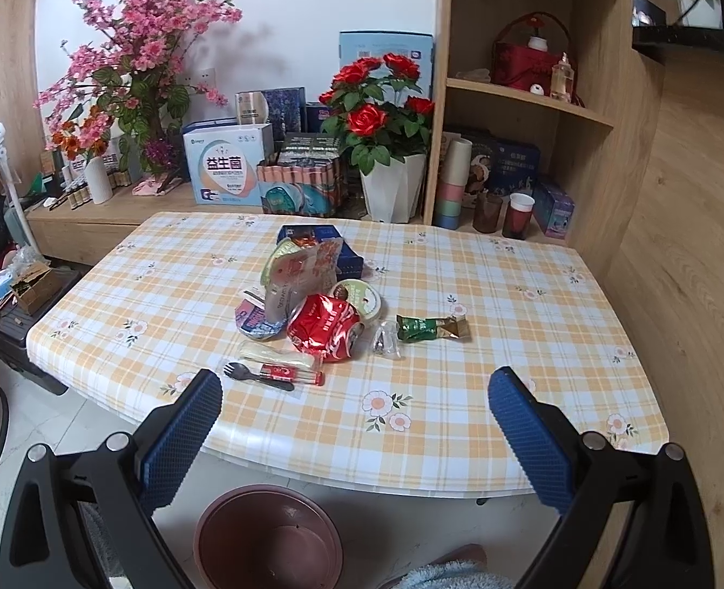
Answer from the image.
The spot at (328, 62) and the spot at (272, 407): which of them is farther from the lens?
spot at (328, 62)
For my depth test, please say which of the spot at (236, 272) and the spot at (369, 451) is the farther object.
spot at (236, 272)
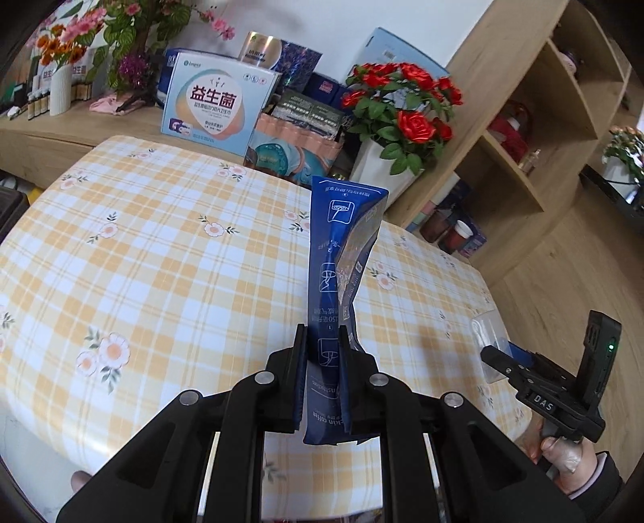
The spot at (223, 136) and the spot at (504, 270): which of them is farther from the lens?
spot at (504, 270)
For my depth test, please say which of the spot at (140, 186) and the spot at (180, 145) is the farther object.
spot at (180, 145)
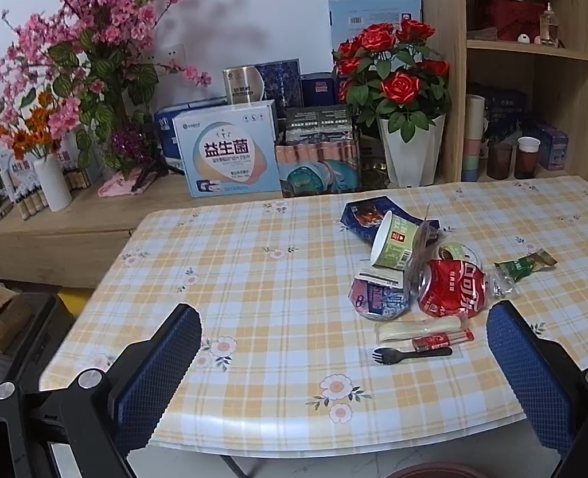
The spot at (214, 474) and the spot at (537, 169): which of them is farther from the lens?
spot at (537, 169)
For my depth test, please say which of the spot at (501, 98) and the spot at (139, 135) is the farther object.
spot at (139, 135)
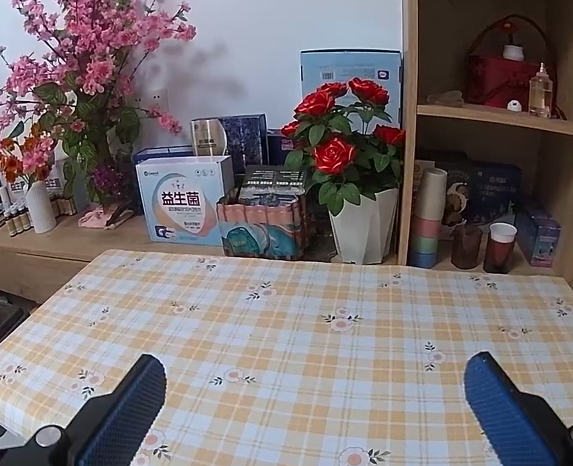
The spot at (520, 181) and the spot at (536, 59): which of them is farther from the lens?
spot at (520, 181)
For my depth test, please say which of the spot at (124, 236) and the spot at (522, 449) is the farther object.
spot at (124, 236)
